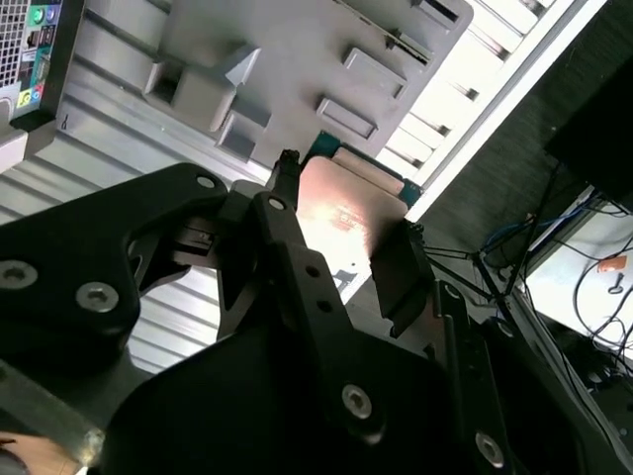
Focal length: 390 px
what's the real distance the spot at (575,91) to the spot at (55,253)
Approximately 141.4 cm
what's the real distance the spot at (562,194) to the spot at (594,162)
Approximately 25.4 cm
what's the real distance the spot at (551,365) to the spot at (56,274)
Approximately 127.9 cm
the spot at (562,194) further from lens than the spot at (594,162)
Yes
Depth reading at the spot at (575,91)?
Approximately 114.3 cm
What distance separates the spot at (551,365) from the camera?
Approximately 107.6 cm
Can you tell how far the spot at (55,253) is from the camera?
Approximately 6.6 cm
